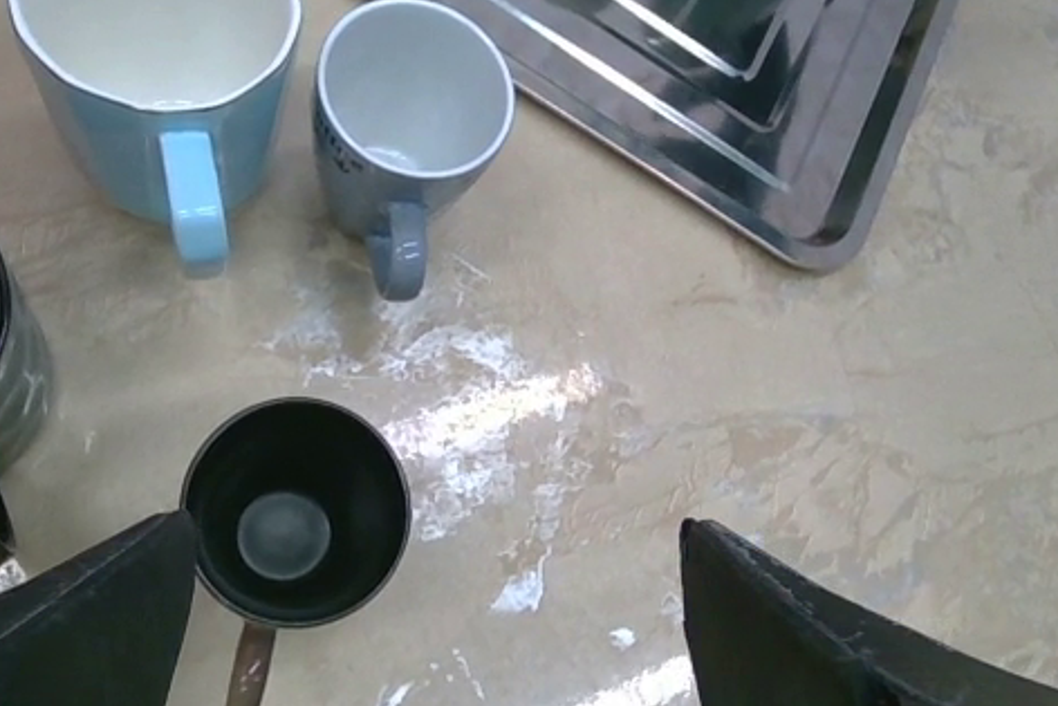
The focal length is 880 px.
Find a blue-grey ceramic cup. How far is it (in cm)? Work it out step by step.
Position in the image: (411, 79)
Edges: (339, 224), (459, 14)
Size in the image = √((459 - 339)² + (224 - 14)²) = 242 px
Real size ≈ 9.0 cm
Distance from the camera = focal length × real size / size in the image = 880 × 9.0 / 242 = 32.7 cm
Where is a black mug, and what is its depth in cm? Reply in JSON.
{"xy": [297, 489], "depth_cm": 32.8}
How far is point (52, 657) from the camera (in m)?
0.098
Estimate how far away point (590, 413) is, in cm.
38.1
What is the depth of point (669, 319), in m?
0.403
